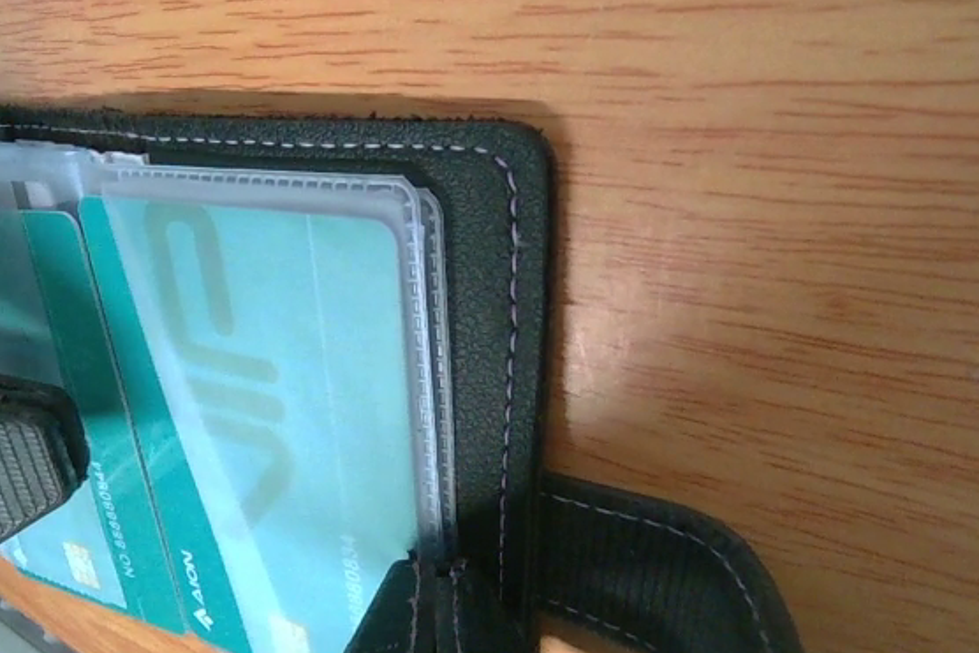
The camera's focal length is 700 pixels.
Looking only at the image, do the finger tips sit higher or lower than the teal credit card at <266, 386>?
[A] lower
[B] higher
A
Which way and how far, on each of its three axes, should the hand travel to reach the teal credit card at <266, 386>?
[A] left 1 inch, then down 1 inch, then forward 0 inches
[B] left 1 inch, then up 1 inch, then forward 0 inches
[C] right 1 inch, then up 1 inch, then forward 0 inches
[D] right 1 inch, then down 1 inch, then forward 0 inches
B
